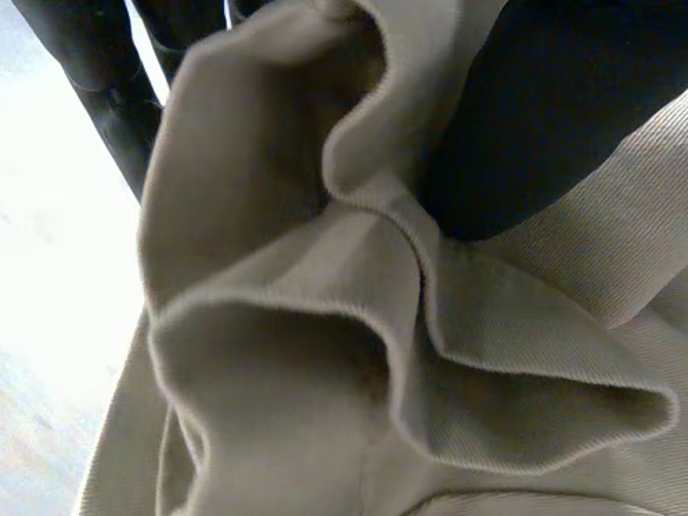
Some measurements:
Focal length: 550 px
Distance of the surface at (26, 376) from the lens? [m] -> 0.709m
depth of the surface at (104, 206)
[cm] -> 83.2cm
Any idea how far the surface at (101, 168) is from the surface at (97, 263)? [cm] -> 16.4cm
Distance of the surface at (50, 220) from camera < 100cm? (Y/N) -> Y
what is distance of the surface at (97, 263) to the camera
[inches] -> 31.3in
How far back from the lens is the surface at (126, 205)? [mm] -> 833mm
